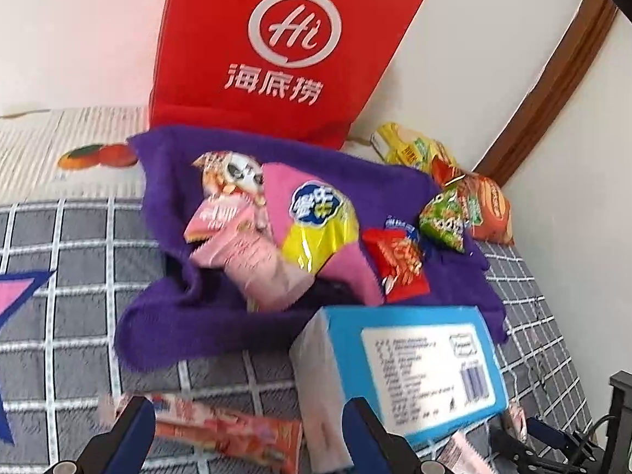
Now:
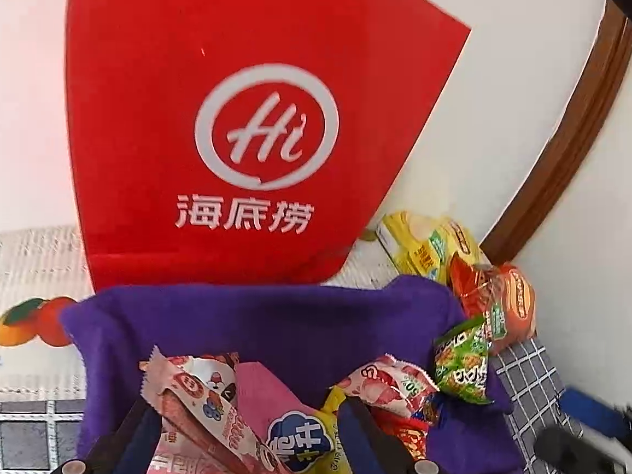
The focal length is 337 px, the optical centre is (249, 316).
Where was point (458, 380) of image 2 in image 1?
[437, 225]
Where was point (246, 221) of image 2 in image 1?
[274, 89]
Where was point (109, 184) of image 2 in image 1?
[185, 49]
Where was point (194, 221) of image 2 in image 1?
[238, 84]
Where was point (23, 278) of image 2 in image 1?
[85, 133]
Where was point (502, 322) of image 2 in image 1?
[478, 211]
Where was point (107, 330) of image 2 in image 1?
[169, 147]
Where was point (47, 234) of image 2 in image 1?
[104, 109]
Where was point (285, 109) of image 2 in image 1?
[307, 15]
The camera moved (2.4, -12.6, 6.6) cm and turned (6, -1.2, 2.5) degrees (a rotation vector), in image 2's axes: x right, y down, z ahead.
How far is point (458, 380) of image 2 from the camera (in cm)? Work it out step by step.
Same point in image 1: (437, 225)
Lens distortion: too large to triangulate
Estimated depth ≈ 24.2 cm
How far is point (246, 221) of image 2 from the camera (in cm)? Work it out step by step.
Same point in image 1: (274, 89)
Lens distortion: too large to triangulate
Estimated depth ≈ 22.8 cm
